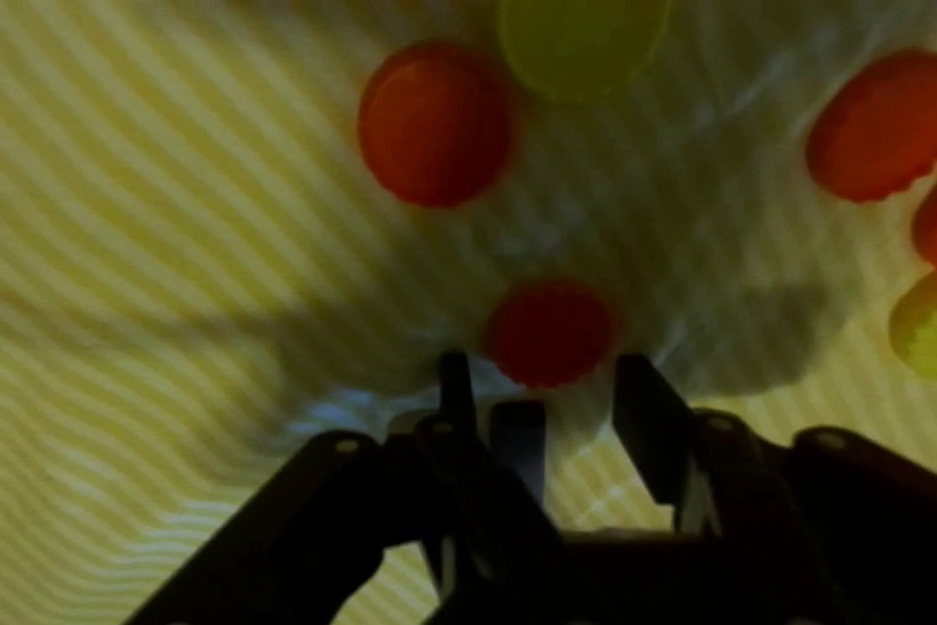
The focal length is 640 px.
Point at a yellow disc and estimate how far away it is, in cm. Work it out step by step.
Pixel: (578, 42)
Endpoints: (503, 51), (653, 51)
Apparent size = 653 − 503 = 150 px
Real size ≈ 2.9 cm
Depth = focal length × real size / apparent size = 640 × 2.9 / 150 = 12.4 cm
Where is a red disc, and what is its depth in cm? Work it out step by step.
Pixel: (435, 107)
Endpoints: (435, 42), (435, 207)
Apparent size = 207 − 42 = 165 px
Real size ≈ 3.2 cm
Depth = focal length × real size / apparent size = 640 × 3.2 / 165 = 12.4 cm
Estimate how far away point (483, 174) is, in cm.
13.2
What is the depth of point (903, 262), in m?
0.152
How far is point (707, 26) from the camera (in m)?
0.122
